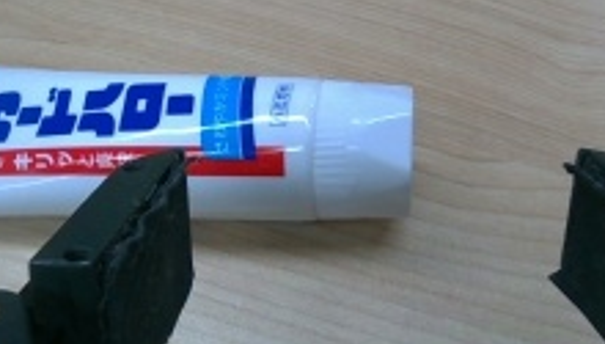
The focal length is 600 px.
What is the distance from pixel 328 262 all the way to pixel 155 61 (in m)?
0.101

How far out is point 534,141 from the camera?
0.192 metres

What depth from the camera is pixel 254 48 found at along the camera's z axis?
220 mm

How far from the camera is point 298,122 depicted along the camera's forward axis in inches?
6.02

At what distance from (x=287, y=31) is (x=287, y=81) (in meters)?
0.070

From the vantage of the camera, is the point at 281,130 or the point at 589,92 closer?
the point at 281,130

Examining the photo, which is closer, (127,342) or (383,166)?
(127,342)

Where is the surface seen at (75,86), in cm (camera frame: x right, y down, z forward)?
(-6.6, -2.5, 17.6)

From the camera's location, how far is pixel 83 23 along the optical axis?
0.230m

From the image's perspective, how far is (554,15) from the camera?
0.225 metres

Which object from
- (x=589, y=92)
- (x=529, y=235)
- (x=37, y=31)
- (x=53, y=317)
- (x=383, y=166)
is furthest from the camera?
(x=37, y=31)

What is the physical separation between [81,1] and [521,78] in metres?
0.172

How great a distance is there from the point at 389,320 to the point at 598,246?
80mm

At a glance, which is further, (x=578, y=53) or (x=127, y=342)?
(x=578, y=53)

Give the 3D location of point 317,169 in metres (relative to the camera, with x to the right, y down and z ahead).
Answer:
(0.004, -0.001, 0.152)

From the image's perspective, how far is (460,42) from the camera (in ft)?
0.717

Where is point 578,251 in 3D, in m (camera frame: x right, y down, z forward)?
(0.044, 0.013, 0.095)

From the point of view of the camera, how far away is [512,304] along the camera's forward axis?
6.37 inches

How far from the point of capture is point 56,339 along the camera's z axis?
0.228ft

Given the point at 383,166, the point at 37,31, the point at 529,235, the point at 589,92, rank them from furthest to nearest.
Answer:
1. the point at 37,31
2. the point at 589,92
3. the point at 529,235
4. the point at 383,166

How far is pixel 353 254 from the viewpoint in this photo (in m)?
0.172

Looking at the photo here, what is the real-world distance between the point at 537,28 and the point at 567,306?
0.111 metres
